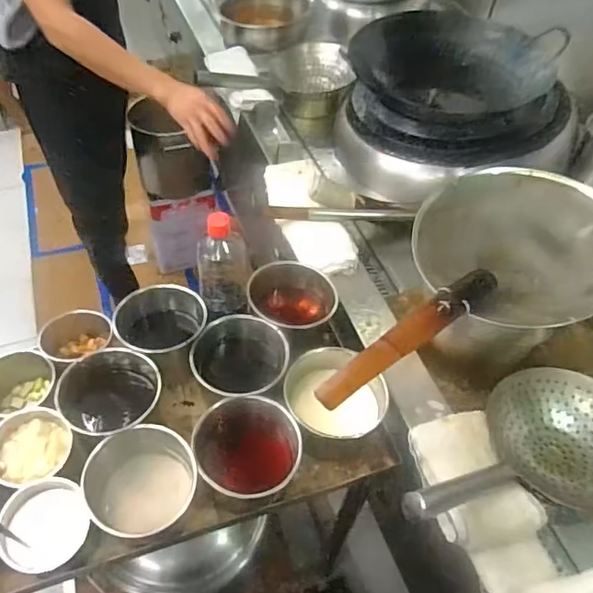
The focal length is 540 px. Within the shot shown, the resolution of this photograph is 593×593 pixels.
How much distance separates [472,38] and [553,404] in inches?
33.89

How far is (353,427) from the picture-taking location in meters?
0.819

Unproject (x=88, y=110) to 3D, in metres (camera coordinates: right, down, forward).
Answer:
(-0.523, -0.455, 1.320)

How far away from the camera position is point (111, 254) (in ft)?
5.127

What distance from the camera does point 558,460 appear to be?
2.763 feet

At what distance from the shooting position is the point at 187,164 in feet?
5.472

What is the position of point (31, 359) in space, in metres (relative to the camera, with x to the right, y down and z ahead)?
(-0.454, 0.109, 0.875)

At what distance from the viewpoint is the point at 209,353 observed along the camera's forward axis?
871 mm

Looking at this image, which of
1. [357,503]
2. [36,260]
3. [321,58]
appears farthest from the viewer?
[36,260]

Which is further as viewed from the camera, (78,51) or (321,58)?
(321,58)

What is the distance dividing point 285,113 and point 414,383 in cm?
81.3

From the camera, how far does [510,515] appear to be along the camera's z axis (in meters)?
0.718

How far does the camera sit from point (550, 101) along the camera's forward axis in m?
1.213

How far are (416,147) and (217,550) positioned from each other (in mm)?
929

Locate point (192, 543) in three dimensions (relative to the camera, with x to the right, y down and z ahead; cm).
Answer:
(-21.5, 49.9, 105.2)

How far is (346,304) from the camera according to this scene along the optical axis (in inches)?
38.69

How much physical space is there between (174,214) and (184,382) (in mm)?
995

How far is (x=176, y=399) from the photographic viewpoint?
0.887 meters

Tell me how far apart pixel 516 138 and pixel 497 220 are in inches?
14.95

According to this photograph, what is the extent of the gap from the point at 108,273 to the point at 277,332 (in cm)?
89.3

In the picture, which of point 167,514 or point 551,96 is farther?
point 551,96

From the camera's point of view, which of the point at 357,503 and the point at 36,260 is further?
the point at 36,260

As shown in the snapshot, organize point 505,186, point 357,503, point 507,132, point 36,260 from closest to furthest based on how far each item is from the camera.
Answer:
point 505,186, point 357,503, point 507,132, point 36,260
